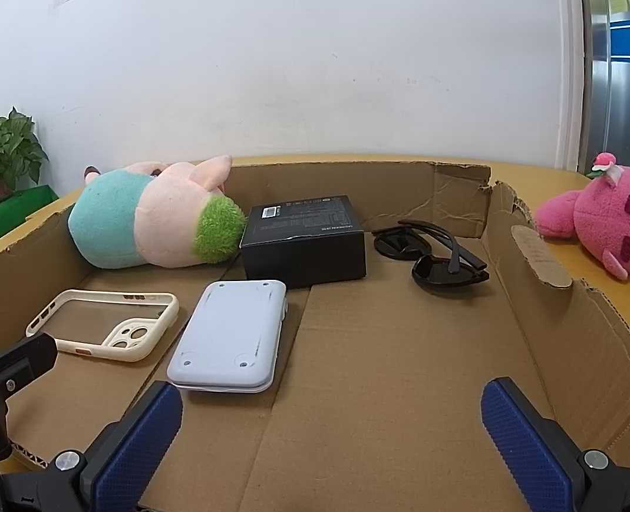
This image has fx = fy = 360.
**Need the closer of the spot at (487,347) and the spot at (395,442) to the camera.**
spot at (395,442)

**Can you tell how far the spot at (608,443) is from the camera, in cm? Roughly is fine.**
11

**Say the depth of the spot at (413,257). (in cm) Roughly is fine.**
34

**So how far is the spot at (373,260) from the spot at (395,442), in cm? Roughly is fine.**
20

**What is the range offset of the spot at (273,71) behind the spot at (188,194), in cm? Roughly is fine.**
51

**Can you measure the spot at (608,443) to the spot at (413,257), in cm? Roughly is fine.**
25

